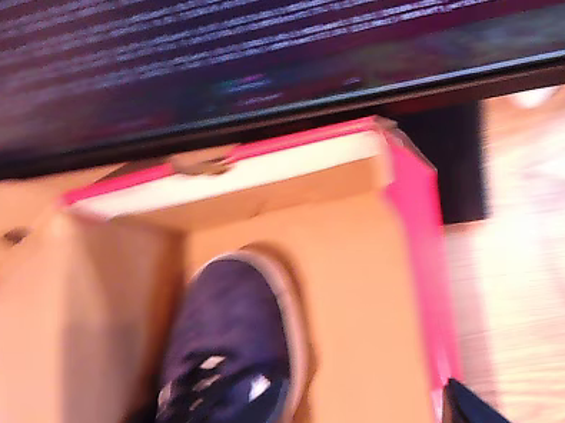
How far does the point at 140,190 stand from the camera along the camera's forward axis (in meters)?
0.402

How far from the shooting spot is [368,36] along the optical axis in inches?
11.14

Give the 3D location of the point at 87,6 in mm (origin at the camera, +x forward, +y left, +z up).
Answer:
(279, 77, 82)

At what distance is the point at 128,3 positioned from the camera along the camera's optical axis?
276mm

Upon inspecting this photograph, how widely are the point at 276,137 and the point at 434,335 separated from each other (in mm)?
134

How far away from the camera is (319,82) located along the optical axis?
1.038 ft

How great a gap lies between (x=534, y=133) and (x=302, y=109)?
0.558 ft

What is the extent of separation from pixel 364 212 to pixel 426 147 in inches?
2.40

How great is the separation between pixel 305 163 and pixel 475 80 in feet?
0.347

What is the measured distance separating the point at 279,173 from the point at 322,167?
0.98 inches

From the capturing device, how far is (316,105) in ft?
1.093

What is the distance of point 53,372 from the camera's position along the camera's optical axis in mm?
392

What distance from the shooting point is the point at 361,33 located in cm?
28.2

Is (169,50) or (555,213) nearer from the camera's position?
(169,50)

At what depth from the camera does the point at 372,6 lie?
26.6 cm

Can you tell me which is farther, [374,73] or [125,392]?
[125,392]

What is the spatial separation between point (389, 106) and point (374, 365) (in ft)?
0.579

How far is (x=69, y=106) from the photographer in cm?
35.0

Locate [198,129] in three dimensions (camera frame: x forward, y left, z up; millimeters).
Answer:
(361, 45, 44)

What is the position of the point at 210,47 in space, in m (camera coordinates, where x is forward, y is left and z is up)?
(0.298, 0.031, 0.072)

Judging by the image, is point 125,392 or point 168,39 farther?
point 125,392
